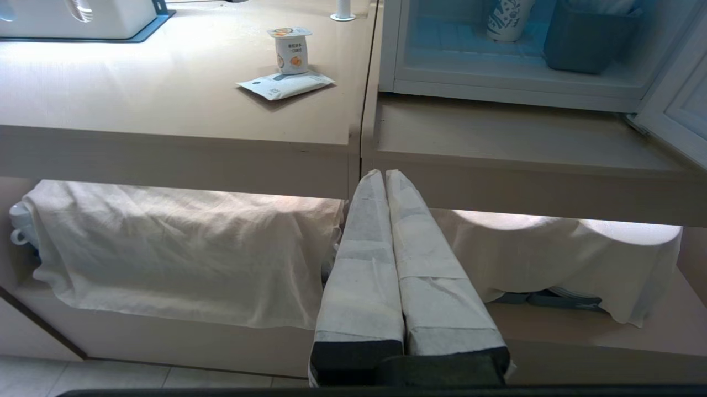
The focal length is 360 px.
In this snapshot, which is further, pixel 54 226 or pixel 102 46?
pixel 54 226

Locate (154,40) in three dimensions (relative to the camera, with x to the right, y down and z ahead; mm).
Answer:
(-382, -314, 690)

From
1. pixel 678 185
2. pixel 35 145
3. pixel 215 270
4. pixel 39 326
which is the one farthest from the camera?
pixel 39 326

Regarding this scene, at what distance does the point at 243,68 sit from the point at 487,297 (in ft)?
2.25

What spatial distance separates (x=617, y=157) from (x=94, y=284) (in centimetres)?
105.5

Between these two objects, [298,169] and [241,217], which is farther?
[241,217]

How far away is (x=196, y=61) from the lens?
624 mm

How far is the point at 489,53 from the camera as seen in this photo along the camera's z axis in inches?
20.82

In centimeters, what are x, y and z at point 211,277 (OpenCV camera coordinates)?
(-32.0, 16.7, 81.4)

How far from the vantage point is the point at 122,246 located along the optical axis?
0.82m

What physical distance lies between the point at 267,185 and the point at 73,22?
524 mm

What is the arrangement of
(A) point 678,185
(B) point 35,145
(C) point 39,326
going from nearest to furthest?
(A) point 678,185 < (B) point 35,145 < (C) point 39,326

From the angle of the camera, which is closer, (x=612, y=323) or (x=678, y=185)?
(x=678, y=185)

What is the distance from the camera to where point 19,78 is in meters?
0.57

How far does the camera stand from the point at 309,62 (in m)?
0.62

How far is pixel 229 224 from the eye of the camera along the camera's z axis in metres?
0.77

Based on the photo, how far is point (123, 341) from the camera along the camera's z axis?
0.98 m

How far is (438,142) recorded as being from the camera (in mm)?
460

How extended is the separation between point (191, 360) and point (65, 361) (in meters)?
0.43

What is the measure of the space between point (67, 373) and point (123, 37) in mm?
1015

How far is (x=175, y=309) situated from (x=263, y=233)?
11.40 inches

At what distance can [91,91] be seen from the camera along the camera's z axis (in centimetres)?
54.1

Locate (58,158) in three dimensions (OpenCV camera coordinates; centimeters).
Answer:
(-41.8, -6.4, 50.8)
